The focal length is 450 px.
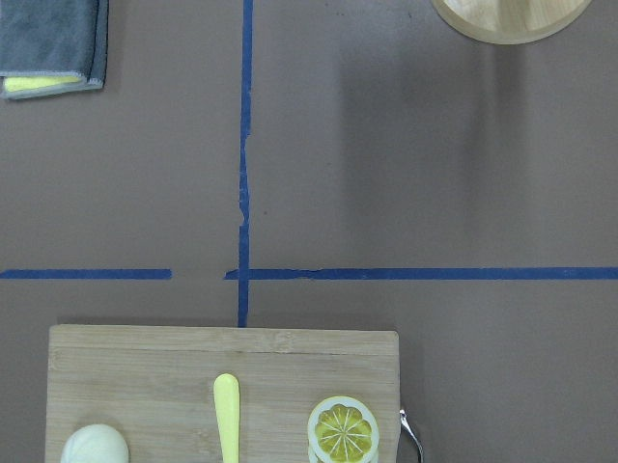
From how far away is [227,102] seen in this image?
0.430 m

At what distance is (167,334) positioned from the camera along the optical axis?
0.408 meters

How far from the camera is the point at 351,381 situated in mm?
375

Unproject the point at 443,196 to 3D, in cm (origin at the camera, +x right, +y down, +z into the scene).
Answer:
(11.6, -3.0, 39.0)

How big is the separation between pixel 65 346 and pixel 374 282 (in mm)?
299

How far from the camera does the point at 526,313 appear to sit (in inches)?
14.63

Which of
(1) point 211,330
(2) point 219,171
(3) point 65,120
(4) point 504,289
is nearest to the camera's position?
(4) point 504,289

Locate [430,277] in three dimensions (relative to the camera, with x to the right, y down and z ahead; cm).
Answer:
(10.4, 4.1, 38.7)

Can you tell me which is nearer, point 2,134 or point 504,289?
point 504,289

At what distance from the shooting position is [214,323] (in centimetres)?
41.7

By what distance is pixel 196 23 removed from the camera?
44.2cm

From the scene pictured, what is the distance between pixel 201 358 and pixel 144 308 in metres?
0.080

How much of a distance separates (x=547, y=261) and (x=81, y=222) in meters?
0.436

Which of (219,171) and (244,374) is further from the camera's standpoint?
(219,171)

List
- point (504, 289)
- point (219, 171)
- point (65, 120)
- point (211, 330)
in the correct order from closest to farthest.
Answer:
point (504, 289), point (211, 330), point (219, 171), point (65, 120)

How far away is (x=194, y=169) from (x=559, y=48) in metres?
0.344

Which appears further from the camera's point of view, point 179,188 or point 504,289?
point 179,188

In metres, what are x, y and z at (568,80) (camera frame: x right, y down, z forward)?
(0.219, -0.127, 0.379)

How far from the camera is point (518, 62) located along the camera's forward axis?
0.387 meters

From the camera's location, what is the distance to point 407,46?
40.4 centimetres

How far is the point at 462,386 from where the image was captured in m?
0.376

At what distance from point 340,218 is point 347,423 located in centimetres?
17.4

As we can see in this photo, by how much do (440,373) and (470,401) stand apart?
0.107 feet
